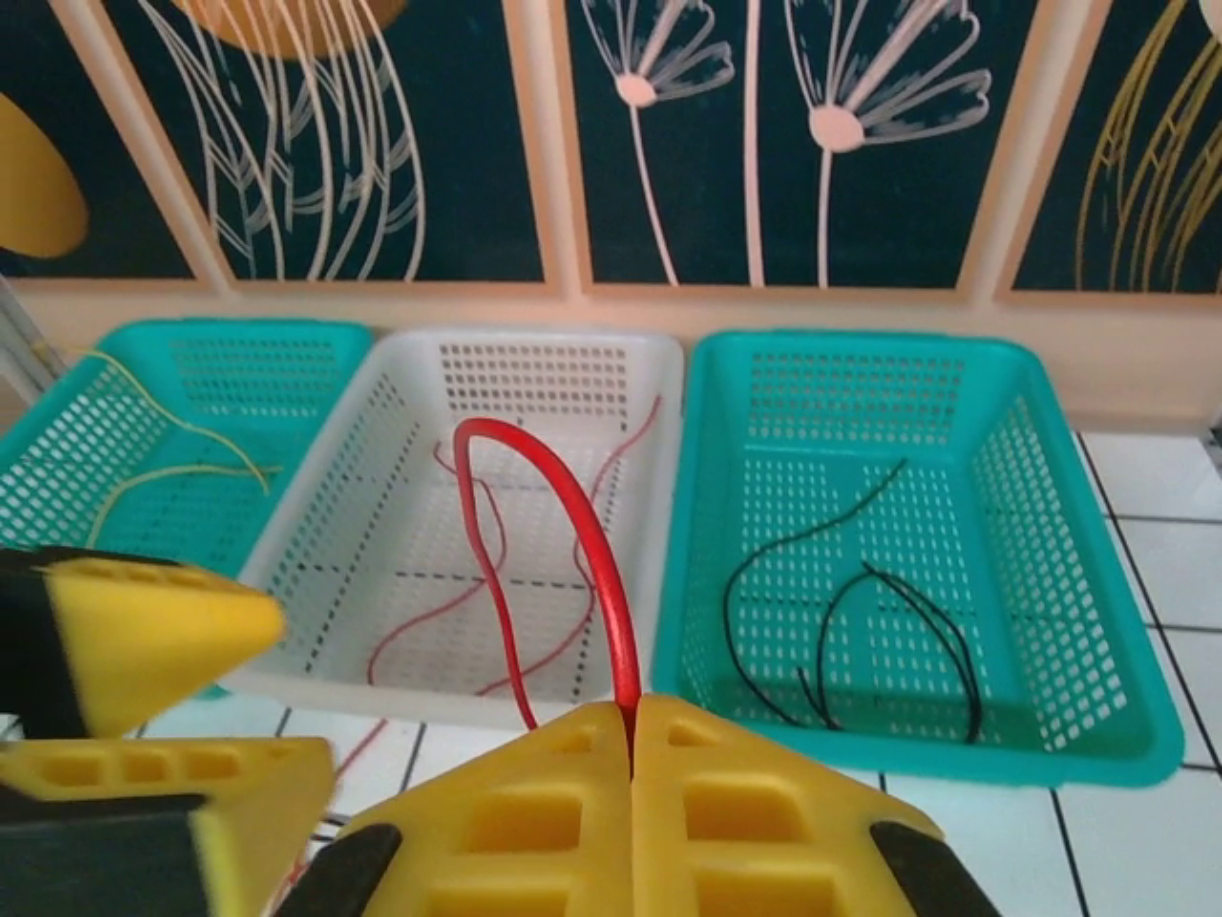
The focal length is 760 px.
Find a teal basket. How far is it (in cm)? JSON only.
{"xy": [804, 419], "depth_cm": 64.7}
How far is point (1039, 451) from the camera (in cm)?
52.2
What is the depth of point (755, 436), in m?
0.661
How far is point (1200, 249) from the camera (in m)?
0.572
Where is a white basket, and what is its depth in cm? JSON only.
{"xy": [363, 549], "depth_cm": 58.9}
